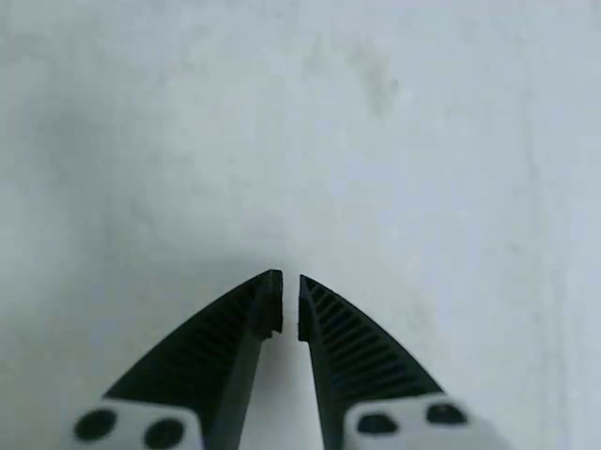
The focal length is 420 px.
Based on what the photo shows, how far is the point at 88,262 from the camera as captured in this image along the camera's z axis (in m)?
0.141

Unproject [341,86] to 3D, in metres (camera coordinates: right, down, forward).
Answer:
(0.011, -0.047, 0.144)

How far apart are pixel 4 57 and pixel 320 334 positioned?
0.487 feet

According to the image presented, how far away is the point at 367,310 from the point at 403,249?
0.075ft

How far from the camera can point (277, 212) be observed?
141mm

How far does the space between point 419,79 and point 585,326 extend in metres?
0.096

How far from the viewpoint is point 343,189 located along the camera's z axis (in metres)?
0.141

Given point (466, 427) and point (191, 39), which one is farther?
point (191, 39)

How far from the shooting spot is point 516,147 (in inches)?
5.50

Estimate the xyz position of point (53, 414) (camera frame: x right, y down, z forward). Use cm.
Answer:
(-8.2, 6.1, 13.6)

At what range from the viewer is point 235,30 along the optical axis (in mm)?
149

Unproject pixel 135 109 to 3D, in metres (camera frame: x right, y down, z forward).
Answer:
(-0.059, -0.040, 0.146)

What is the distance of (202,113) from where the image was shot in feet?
0.476

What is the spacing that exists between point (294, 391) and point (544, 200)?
0.101 metres

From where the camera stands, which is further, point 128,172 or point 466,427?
point 128,172

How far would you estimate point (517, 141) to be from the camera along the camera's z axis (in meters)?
0.140

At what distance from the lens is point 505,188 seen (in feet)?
0.454

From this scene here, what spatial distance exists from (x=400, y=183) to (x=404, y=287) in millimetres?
34

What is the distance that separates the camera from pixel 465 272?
136mm

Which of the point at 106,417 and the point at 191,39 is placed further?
the point at 191,39

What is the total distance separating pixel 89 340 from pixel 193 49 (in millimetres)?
104
